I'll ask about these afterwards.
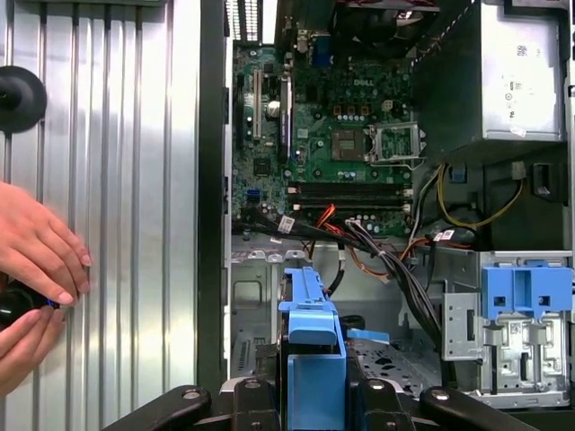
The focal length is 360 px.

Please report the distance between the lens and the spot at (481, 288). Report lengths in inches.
12.7 inches
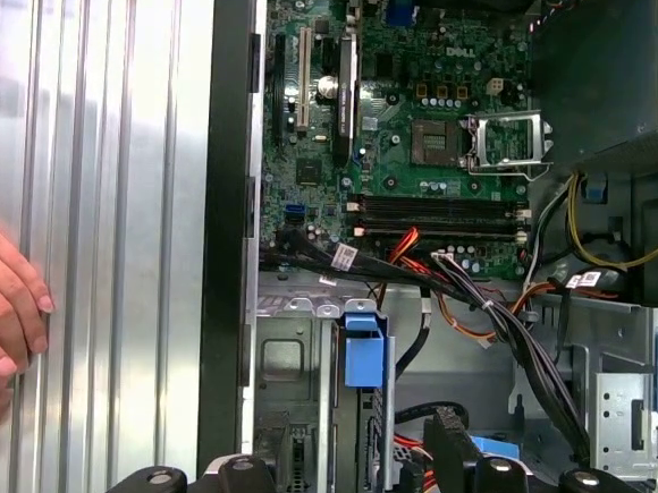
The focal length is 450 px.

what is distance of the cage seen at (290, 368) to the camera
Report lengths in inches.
15.5 inches
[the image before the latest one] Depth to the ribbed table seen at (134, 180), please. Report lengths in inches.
18.0 inches
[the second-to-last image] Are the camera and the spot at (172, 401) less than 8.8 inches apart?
Yes
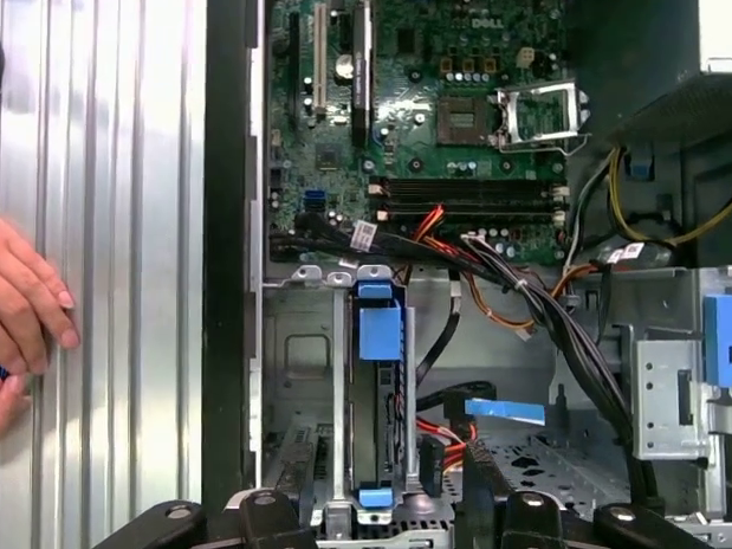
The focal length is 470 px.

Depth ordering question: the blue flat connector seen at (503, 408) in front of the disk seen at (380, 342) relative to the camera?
Yes
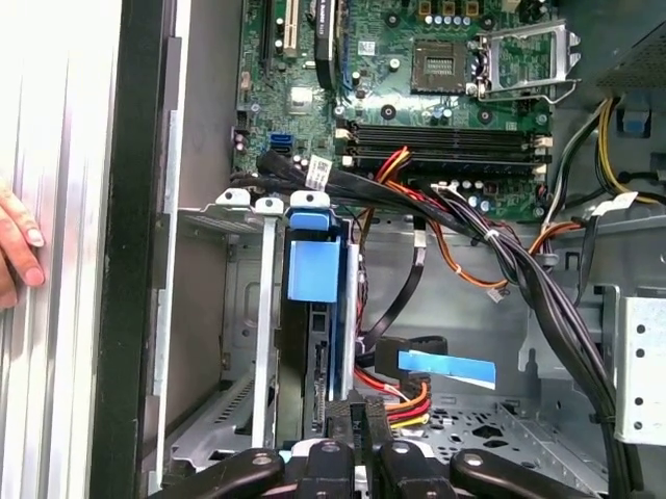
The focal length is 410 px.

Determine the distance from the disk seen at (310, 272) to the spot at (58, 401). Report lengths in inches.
11.8 inches
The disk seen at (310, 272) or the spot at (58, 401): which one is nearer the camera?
The disk seen at (310, 272)
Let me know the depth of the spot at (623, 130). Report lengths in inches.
12.8 inches
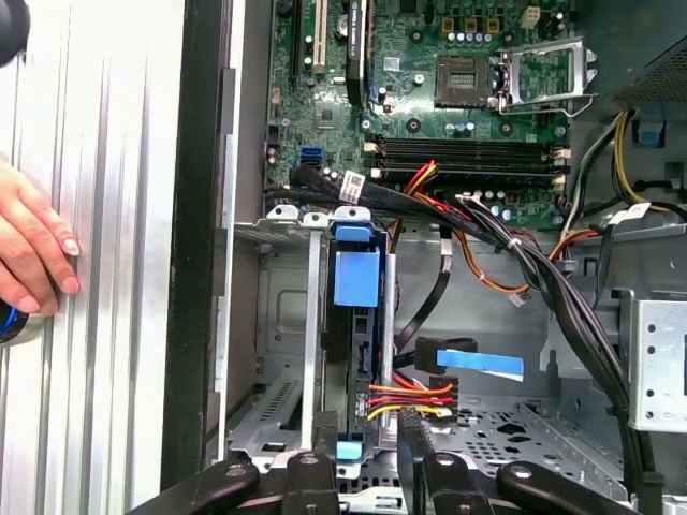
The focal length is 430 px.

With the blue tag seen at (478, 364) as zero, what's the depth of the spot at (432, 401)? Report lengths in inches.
2.0 inches
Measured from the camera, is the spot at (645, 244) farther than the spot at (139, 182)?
No
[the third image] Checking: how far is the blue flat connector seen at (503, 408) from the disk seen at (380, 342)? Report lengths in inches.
2.7 inches
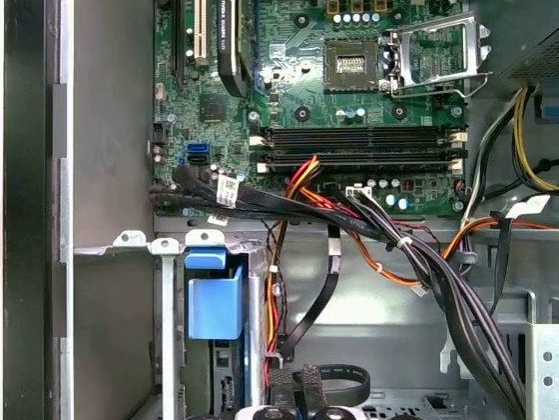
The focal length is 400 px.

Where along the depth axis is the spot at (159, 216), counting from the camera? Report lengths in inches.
12.5 inches
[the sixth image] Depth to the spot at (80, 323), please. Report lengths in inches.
8.0 inches
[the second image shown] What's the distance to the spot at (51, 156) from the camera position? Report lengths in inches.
15.3 inches
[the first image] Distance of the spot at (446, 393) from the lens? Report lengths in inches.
4.2 inches
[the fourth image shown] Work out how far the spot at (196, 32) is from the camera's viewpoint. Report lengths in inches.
9.3 inches
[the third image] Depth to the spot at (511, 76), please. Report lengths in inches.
15.4 inches
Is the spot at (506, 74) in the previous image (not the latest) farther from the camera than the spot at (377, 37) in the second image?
No
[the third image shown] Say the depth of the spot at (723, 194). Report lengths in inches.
14.1 inches
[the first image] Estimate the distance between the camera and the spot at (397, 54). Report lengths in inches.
16.4 inches
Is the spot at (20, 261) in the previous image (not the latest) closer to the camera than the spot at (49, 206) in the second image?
Yes
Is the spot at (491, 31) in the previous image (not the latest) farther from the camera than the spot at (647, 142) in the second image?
Yes
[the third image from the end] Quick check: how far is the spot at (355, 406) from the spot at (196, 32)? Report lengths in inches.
8.7 inches
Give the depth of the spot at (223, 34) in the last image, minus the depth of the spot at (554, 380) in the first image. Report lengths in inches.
-3.1 inches
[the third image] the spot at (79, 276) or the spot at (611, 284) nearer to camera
The spot at (611, 284)
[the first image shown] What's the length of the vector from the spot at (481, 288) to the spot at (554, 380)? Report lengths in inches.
4.4 inches
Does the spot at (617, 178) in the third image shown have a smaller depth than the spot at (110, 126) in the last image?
No
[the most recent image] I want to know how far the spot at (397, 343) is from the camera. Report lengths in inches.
12.6 inches
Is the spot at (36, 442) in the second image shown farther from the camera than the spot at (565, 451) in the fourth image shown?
Yes
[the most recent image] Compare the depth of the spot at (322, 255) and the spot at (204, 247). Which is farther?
The spot at (322, 255)
